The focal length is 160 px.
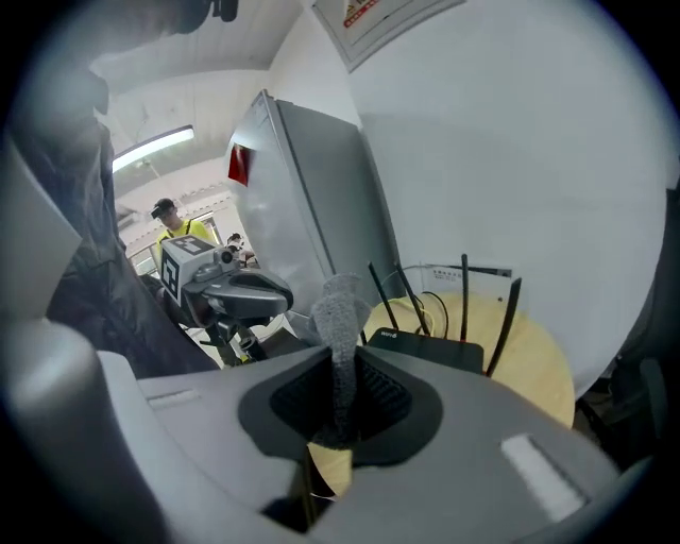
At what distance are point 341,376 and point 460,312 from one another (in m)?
0.452

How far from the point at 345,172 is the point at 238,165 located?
0.431 metres

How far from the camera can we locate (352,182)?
2.066 ft

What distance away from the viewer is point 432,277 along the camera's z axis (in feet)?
1.786

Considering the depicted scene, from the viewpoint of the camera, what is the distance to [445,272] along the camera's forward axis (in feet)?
1.622

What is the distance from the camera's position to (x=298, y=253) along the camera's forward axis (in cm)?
54.4

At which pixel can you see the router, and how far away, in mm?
(426, 350), 283 mm

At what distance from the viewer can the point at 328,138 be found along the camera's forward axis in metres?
0.527

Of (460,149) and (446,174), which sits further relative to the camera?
(446,174)

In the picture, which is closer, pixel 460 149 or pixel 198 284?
pixel 198 284

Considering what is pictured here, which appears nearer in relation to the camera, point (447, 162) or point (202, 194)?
point (447, 162)

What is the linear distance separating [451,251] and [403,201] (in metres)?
0.234

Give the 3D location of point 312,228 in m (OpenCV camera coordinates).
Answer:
(-0.086, -0.122, 0.473)

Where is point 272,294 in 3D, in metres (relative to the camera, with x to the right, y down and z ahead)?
(-0.080, 0.030, 0.177)

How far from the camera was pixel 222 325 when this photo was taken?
18.5 centimetres

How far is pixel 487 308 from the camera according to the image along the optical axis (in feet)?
1.149

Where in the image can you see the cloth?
(340, 319)

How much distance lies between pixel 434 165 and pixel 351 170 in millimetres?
359

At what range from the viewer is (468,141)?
0.279m
